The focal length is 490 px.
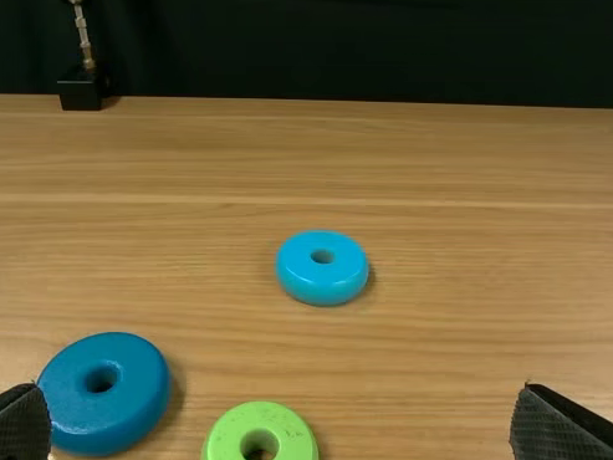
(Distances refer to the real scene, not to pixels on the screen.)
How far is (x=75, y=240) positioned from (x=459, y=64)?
55.2 centimetres

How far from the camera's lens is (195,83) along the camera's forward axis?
0.686 meters

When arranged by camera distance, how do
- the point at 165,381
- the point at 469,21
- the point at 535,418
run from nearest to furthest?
the point at 535,418
the point at 165,381
the point at 469,21

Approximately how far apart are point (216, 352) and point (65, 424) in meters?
0.090

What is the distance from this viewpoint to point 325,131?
534mm

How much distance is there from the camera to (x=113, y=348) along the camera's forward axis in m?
0.253

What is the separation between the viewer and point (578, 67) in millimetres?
678

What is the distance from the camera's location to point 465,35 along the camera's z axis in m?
0.654

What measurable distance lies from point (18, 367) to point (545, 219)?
0.405 meters

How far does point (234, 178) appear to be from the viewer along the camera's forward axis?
44.3cm

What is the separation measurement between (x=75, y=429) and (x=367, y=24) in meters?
0.595

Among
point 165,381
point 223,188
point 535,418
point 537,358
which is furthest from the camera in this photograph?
point 223,188

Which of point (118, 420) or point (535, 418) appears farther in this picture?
point (118, 420)

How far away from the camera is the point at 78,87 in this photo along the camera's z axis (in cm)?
53.5

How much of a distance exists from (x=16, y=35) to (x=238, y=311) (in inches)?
22.89

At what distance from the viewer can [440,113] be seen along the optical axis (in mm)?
592

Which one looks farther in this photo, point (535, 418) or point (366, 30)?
point (366, 30)

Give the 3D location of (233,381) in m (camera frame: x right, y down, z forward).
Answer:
(-0.041, 0.084, 0.266)

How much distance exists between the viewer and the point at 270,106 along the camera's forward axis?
1.911ft

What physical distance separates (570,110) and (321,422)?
1.812 ft

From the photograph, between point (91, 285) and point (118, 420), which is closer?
point (118, 420)

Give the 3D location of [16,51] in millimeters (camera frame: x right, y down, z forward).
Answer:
(-406, -251, 650)

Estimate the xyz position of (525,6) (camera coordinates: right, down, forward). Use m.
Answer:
(0.281, -0.288, 0.636)
